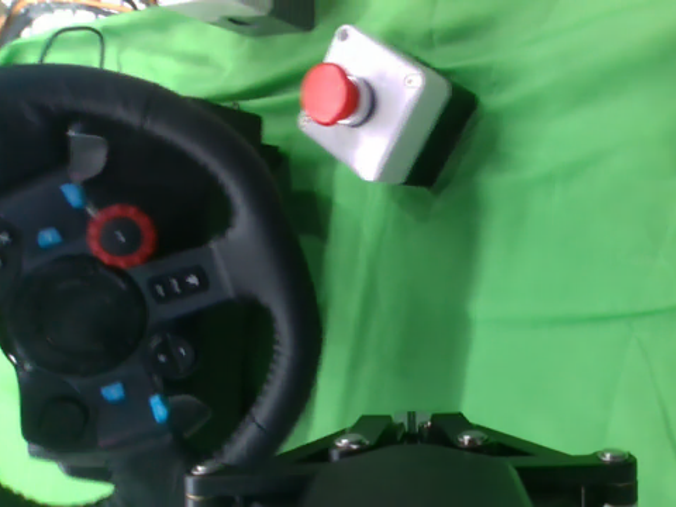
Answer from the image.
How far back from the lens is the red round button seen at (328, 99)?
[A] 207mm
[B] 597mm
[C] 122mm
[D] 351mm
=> [D] 351mm
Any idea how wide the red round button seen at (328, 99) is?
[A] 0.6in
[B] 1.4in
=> [B] 1.4in
